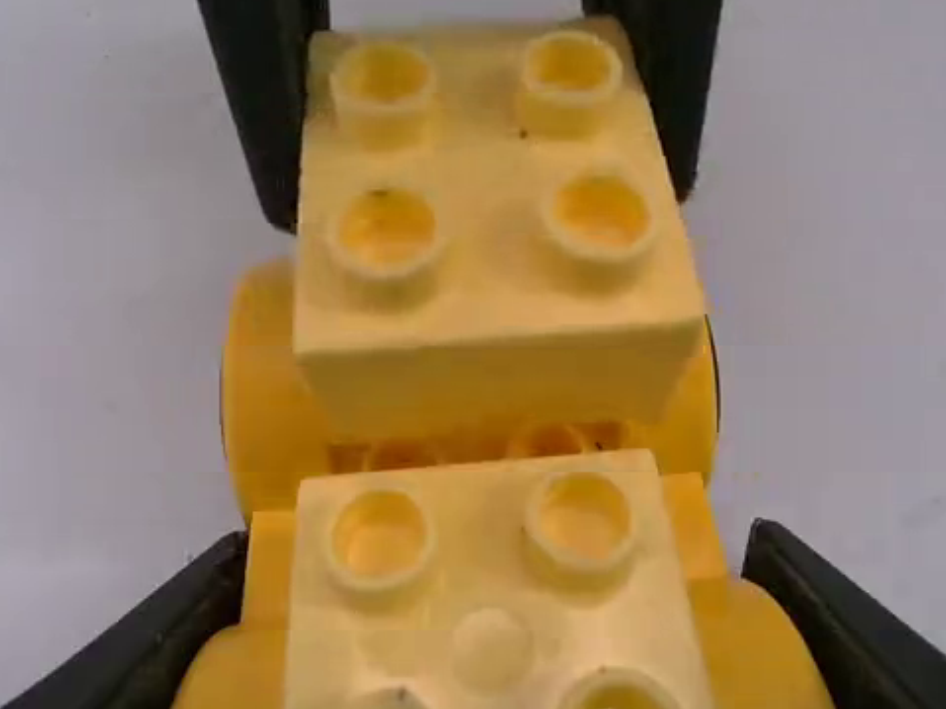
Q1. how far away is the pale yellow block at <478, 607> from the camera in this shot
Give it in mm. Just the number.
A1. 61

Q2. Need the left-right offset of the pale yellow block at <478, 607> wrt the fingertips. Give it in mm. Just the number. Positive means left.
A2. +2

